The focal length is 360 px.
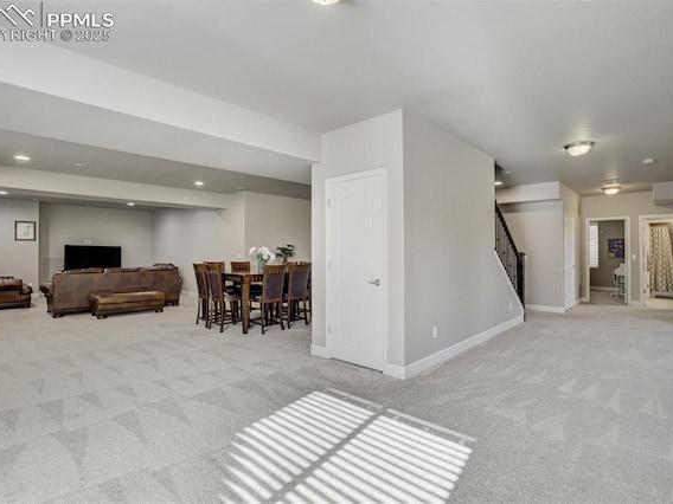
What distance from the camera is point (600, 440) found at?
2.40 metres

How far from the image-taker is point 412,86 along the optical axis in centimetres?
316

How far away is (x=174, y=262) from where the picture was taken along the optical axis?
11150 millimetres

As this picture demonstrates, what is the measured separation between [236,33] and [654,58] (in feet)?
9.93

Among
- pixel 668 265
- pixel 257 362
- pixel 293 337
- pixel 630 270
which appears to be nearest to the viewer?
pixel 257 362

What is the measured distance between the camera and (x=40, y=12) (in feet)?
7.34

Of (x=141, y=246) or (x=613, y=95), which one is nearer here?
(x=613, y=95)

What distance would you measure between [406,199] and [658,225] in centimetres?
1133

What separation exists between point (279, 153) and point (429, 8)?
2256mm

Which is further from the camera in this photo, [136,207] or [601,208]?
[136,207]

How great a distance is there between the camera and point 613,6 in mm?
2106

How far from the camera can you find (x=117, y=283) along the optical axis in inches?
300

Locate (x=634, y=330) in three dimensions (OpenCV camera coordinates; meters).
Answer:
(4.73, 1.25, 5.67)

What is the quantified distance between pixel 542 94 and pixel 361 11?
6.76 feet

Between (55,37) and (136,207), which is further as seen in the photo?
(136,207)

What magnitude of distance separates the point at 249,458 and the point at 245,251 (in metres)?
6.83

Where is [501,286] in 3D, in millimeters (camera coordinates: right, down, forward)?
(2593, 546, 5655)

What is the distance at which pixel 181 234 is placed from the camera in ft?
35.8

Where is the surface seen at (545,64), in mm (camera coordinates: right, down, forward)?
(1612, -1446, 2771)

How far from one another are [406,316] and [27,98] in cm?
349

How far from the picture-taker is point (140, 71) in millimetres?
2916

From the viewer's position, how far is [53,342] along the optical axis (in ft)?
16.9

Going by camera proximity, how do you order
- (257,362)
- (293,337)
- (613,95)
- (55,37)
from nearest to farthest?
(55,37), (613,95), (257,362), (293,337)
